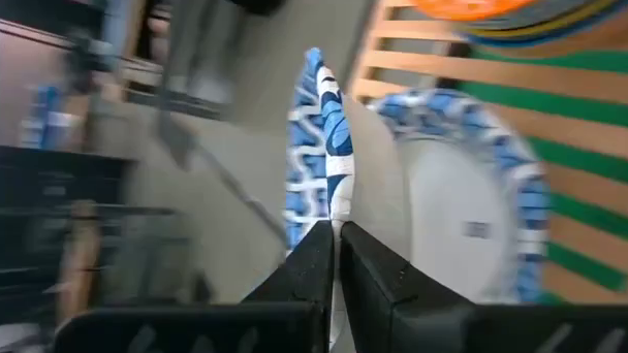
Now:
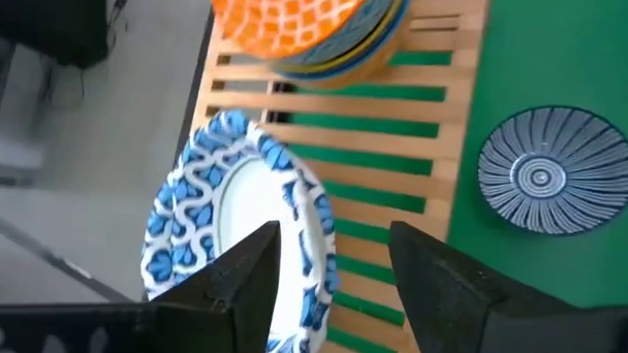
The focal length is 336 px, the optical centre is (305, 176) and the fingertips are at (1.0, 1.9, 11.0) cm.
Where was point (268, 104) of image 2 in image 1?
[440, 70]
